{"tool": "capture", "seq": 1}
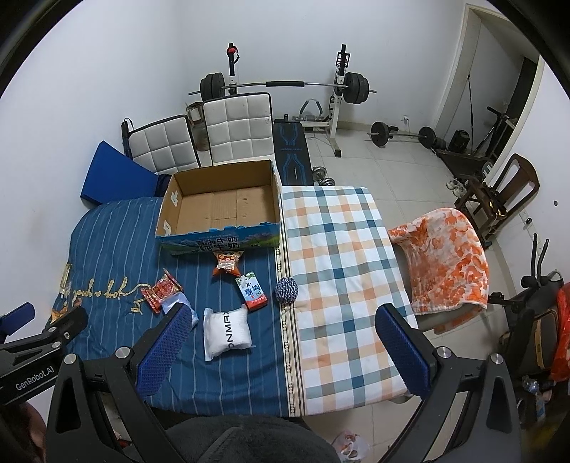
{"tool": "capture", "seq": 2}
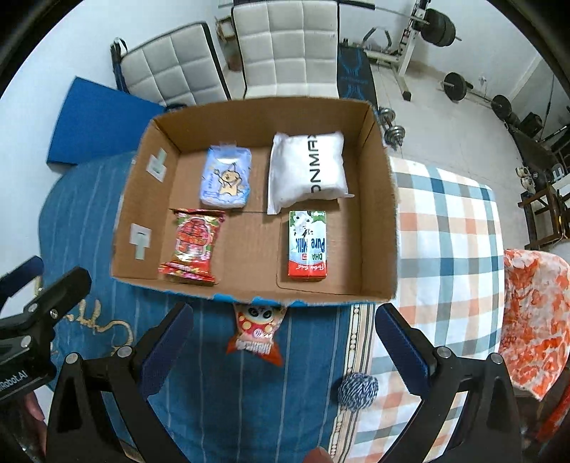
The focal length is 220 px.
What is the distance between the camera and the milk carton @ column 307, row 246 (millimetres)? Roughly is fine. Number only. 274
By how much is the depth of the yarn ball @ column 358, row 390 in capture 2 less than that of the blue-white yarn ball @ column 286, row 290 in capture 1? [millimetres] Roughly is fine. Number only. 283
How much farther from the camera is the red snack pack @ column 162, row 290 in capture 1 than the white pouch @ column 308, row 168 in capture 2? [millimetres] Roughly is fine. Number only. 241
